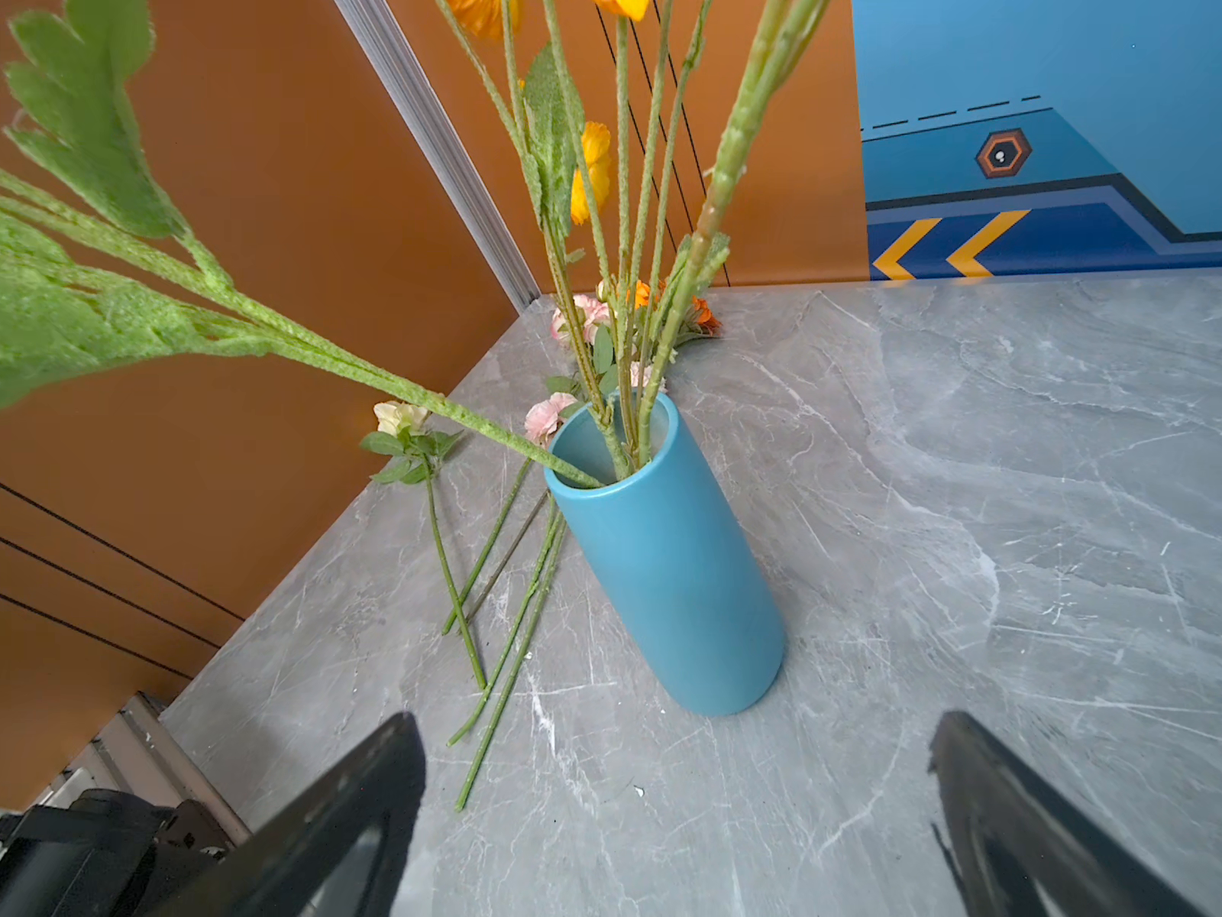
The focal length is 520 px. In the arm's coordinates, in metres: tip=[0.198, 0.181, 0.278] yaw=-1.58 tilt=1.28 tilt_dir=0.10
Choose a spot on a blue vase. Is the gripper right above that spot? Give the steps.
Blue vase: pixel (657, 529)
Going straight down, the gripper lands at: (840, 906)
Offset right in the picture: about -0.038 m
Offset up in the picture: about 0.113 m
Picture right, in the arm's axes = (cos(yaw), sin(yaw)) = (cos(-1.58), sin(-1.58)) = (-0.009, -1.000)
Picture up, in the arm's axes = (-sin(yaw), cos(yaw)) = (1.000, -0.009)
Move = offset right * picture right + offset up * picture up = -0.038 * (-0.009, -1.000) + 0.113 * (1.000, -0.009) = (0.113, 0.037) m
Goal = tip + move = (0.198, 0.181) + (0.113, 0.037) = (0.311, 0.218) m
Distance to move = sqrt(0.113^2 + 0.037^2) = 0.119 m
Lined up (within 0.02 m)? 0.119 >= 0.02, so no
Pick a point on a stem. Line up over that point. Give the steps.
Stem: pixel (459, 619)
Going straight down, the gripper lands at: (840, 906)
Offset right in the picture: about -0.298 m
Offset up in the picture: about 0.200 m
Picture right, in the arm's axes = (cos(yaw), sin(yaw)) = (cos(-1.58), sin(-1.58)) = (-0.009, -1.000)
Picture up, in the arm's axes = (-sin(yaw), cos(yaw)) = (1.000, -0.009)
Move = offset right * picture right + offset up * picture up = -0.298 * (-0.009, -1.000) + 0.200 * (1.000, -0.009) = (0.203, 0.296) m
Goal = tip + move = (0.198, 0.181) + (0.203, 0.296) = (0.401, 0.477) m
Distance to move = sqrt(0.203^2 + 0.296^2) = 0.359 m
Already lined up (within 0.02 m)? 0.359 >= 0.02, so no
